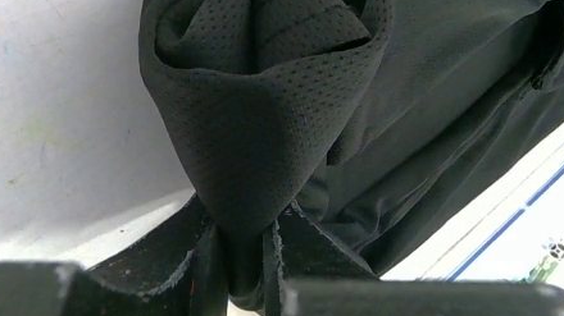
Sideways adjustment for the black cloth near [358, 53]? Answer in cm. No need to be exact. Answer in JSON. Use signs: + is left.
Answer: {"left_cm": -2}
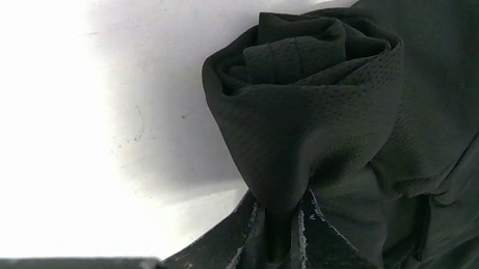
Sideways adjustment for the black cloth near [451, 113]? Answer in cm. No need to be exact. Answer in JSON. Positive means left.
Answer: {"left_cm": -7}
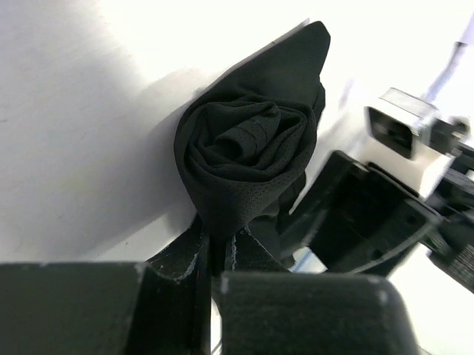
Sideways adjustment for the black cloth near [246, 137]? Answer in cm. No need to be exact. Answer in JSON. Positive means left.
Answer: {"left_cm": -1}
